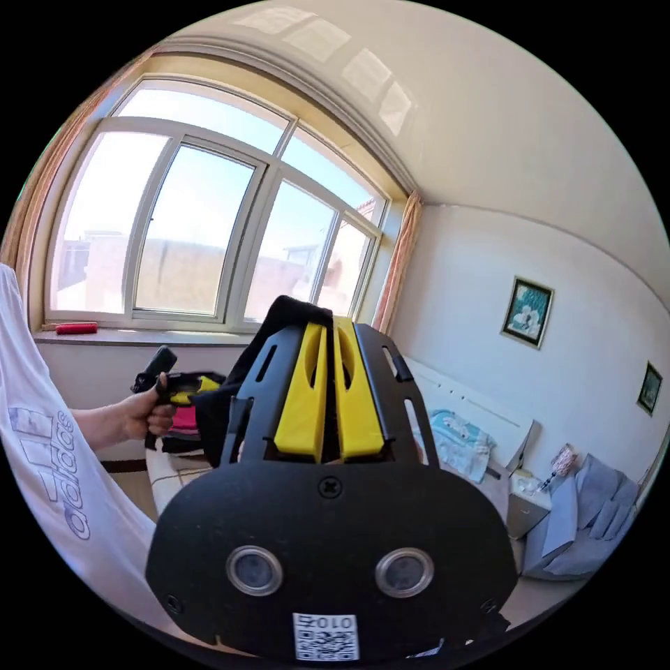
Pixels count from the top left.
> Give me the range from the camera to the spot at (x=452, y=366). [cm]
212.3 centimeters, roughly.
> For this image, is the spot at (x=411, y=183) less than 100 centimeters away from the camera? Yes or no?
no
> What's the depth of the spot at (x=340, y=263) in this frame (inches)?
85.4 inches, roughly.
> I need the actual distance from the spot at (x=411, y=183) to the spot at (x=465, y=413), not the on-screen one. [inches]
Estimated: 118.2 inches.
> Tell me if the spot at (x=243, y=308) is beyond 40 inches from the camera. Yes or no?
yes
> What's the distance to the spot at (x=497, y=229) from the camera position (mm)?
About 1703 millimeters from the camera.
